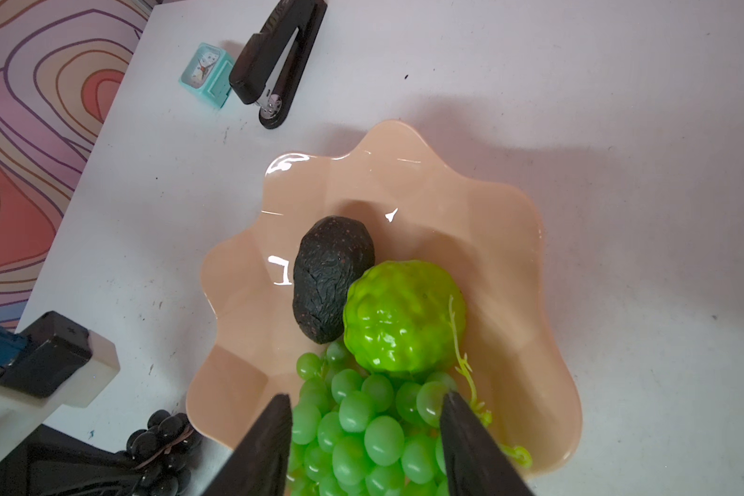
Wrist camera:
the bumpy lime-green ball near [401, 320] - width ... 7.0 centimeters
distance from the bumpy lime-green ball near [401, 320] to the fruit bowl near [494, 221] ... 7.6 centimeters
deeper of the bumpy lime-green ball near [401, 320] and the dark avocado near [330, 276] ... the dark avocado
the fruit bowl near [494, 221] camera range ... 18.3 centimeters
